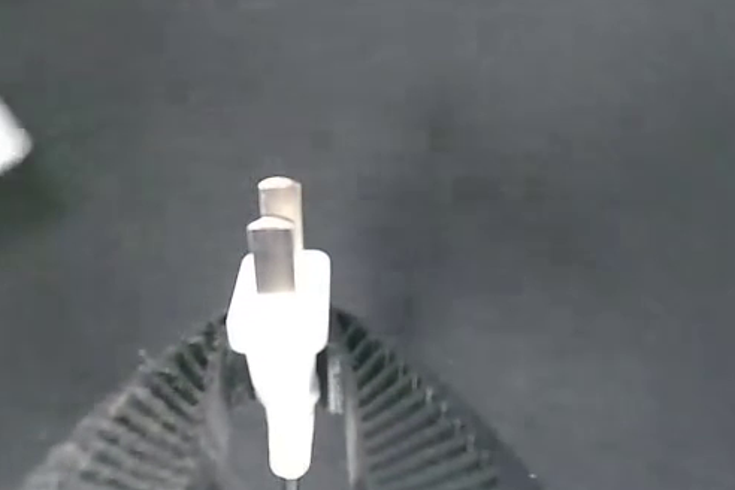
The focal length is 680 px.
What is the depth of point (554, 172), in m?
0.146
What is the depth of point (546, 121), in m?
0.143
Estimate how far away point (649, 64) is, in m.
0.140
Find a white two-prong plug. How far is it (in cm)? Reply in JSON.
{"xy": [278, 315], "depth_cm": 11.4}
